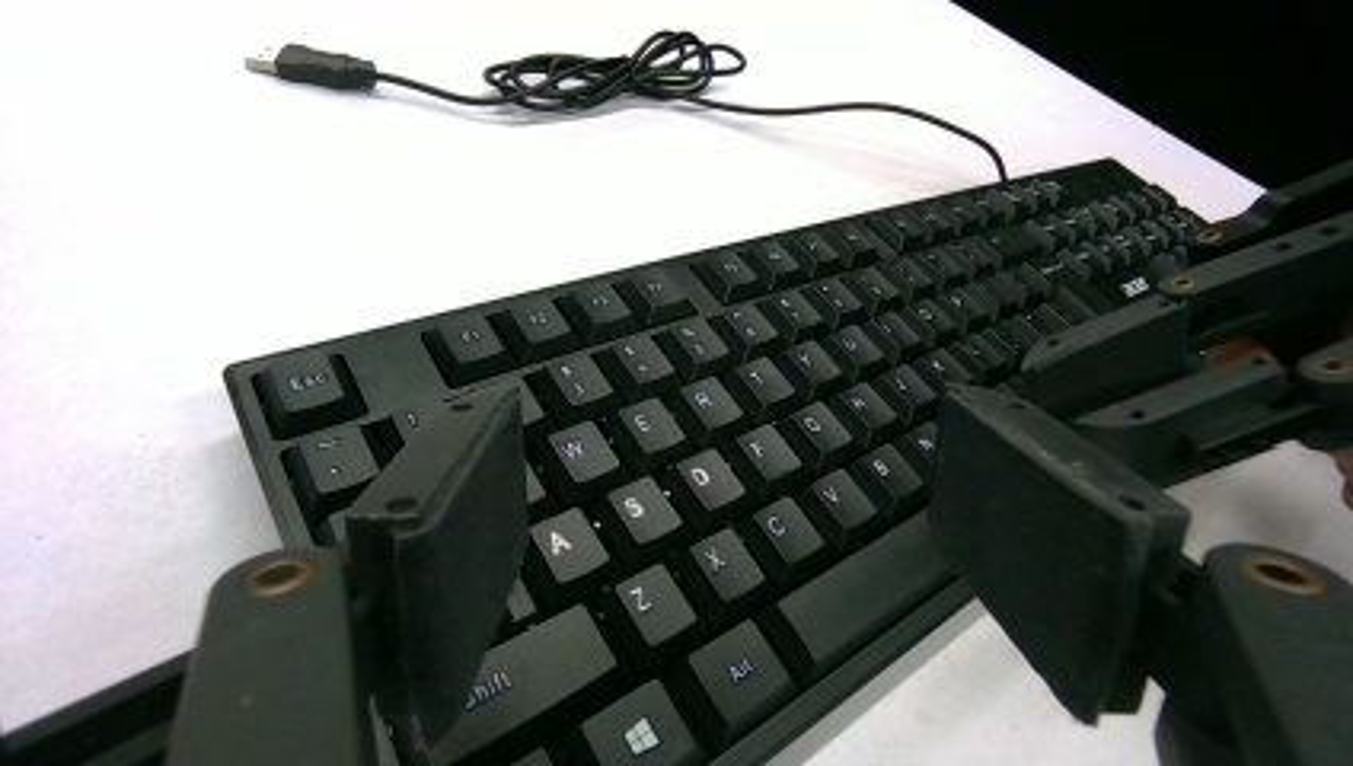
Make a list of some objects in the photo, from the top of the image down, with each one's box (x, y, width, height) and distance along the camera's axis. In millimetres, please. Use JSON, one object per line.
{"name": "black USB cable", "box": [246, 32, 762, 150], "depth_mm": 333}
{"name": "black computer keyboard", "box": [227, 160, 973, 606], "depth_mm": 174}

